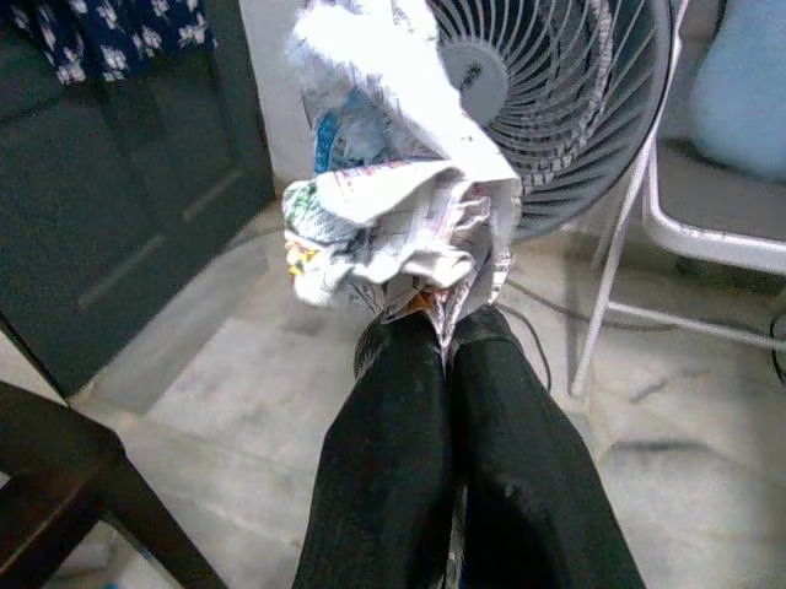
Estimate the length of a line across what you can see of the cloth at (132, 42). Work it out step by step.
True size: about 29.8 cm
Edge pixels: (35, 42), (214, 42)
Size in pixels = 214 - 35 = 179 px
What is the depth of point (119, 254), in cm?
96.6
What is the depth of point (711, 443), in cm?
82.9
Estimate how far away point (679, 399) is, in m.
0.885
